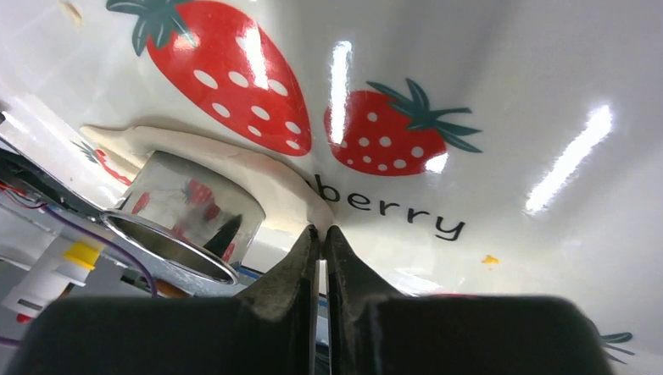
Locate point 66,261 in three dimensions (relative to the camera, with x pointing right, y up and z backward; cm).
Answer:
(-54.1, -15.2, -73.0)

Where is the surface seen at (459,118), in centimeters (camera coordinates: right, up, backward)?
(2.8, 1.5, -8.0)

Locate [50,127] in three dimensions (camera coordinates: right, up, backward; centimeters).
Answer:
(-14.4, 3.1, -18.3)

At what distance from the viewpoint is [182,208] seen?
131 mm

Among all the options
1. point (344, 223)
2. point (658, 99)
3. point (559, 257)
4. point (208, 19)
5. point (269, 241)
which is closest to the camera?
point (658, 99)

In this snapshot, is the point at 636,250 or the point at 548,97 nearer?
the point at 548,97

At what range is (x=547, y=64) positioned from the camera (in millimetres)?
63

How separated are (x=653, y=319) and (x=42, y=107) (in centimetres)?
25.8

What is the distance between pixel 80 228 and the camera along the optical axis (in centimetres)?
46.2

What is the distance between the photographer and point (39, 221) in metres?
0.724

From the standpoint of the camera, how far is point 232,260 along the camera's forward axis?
0.142m

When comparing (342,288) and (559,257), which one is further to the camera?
(559,257)

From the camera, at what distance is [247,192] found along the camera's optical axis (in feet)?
0.483

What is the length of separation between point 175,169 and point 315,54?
0.279ft

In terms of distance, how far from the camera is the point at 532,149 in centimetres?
8.0

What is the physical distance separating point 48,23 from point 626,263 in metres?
0.181

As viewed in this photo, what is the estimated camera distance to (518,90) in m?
0.069

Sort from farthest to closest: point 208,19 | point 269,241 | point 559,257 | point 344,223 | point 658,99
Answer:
point 269,241 → point 344,223 → point 559,257 → point 208,19 → point 658,99

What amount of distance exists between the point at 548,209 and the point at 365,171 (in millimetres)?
50

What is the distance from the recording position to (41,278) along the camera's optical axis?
73.4 cm

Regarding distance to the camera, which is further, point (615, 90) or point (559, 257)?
point (559, 257)

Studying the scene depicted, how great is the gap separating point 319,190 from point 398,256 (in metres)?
0.051
